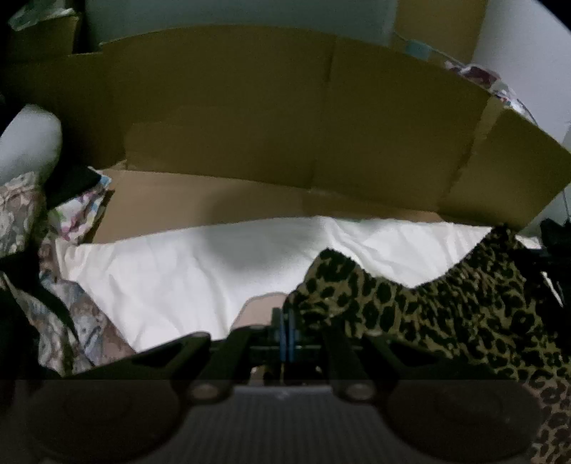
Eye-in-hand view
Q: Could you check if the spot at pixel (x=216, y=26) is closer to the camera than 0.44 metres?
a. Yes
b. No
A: a
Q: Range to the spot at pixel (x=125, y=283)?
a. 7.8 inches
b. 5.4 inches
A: a
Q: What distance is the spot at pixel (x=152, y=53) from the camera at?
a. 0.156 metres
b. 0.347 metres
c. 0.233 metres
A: c
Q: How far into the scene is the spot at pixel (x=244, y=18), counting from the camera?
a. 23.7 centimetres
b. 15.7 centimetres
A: a
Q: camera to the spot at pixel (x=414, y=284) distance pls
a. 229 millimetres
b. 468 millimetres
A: a
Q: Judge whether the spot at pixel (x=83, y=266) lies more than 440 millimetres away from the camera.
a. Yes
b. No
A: b
